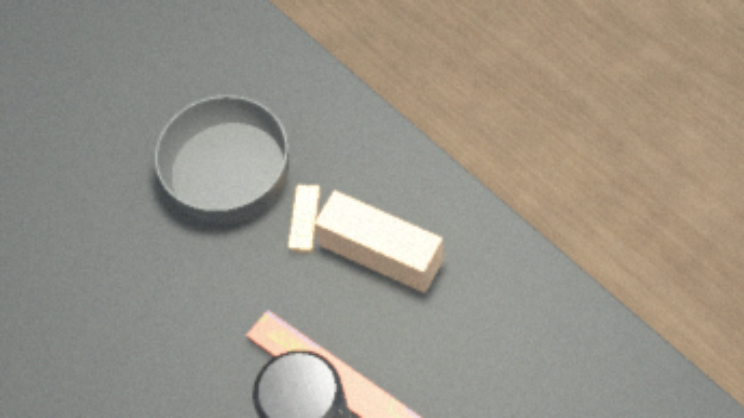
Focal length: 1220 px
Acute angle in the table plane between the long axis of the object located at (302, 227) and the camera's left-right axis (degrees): 84
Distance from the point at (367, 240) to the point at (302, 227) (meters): 0.064
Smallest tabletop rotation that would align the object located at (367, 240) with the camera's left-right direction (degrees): 28
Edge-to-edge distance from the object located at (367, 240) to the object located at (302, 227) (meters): 0.005
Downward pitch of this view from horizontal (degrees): 62
